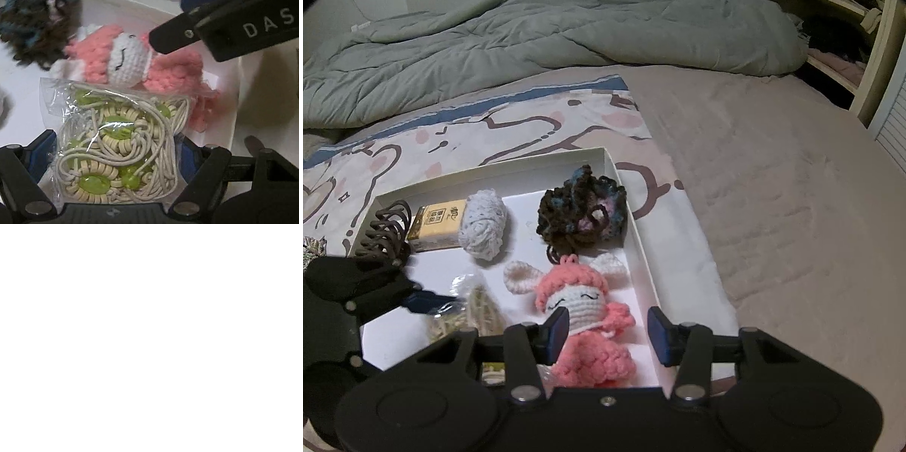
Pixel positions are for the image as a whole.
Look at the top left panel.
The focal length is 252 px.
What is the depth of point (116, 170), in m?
0.12
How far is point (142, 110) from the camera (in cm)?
13.3
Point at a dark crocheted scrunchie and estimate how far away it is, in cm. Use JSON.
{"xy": [41, 19], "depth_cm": 21.3}
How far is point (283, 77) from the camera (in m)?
0.23
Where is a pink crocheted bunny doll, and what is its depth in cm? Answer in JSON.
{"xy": [130, 56], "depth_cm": 19.5}
